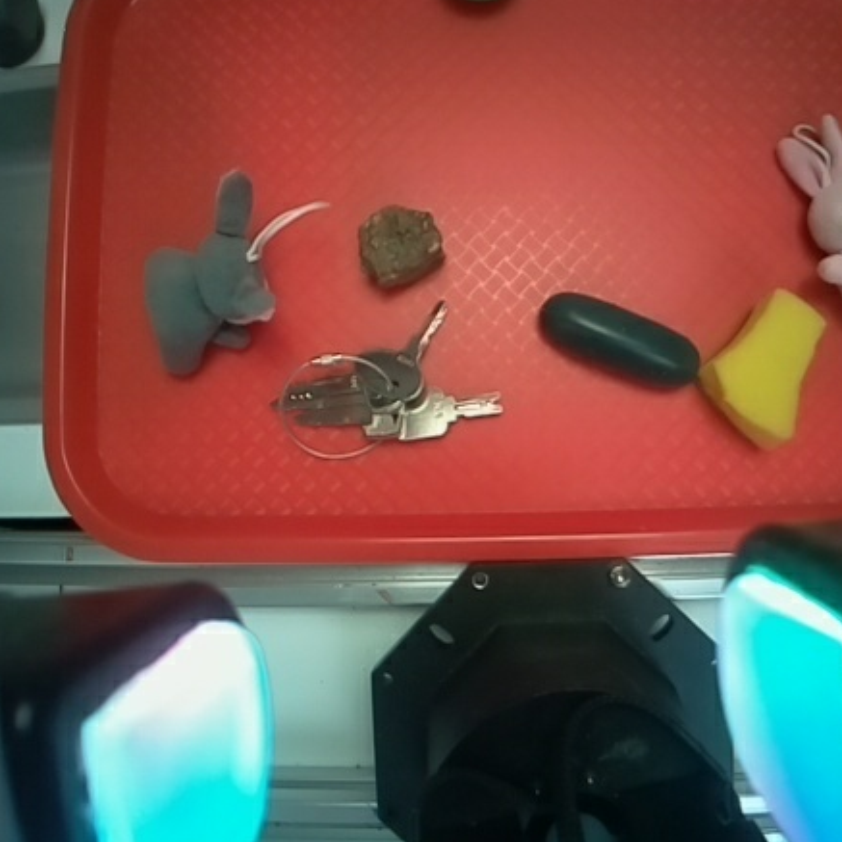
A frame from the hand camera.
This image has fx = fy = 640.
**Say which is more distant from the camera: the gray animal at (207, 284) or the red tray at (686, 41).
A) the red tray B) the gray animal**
A

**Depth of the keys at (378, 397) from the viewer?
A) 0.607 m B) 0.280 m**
B

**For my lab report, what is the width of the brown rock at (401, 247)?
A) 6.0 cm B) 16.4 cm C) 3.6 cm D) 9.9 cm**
C

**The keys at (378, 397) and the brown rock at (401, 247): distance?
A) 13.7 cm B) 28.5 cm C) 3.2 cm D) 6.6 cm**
D

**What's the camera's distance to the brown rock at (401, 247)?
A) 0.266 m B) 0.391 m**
A

